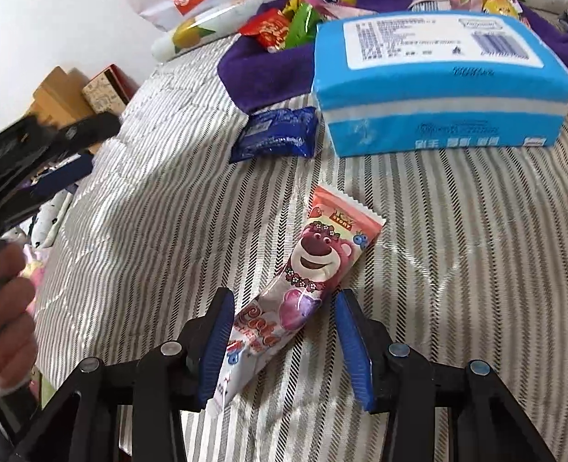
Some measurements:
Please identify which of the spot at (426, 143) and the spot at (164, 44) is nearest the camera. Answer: Of the spot at (426, 143) and the spot at (164, 44), the one in front from the camera's view is the spot at (426, 143).
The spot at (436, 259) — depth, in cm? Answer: The spot at (436, 259) has a depth from the camera of 12.0 cm.
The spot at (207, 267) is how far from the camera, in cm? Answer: The spot at (207, 267) has a depth from the camera of 16.4 cm.
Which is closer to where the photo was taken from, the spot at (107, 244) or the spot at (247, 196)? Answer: For the spot at (107, 244) versus the spot at (247, 196), closer to the camera is the spot at (247, 196).
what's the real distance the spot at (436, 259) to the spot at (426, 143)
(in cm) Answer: The spot at (436, 259) and the spot at (426, 143) sit about 6.9 cm from each other.
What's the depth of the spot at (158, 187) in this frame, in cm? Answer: The spot at (158, 187) lies at roughly 22.6 cm from the camera.
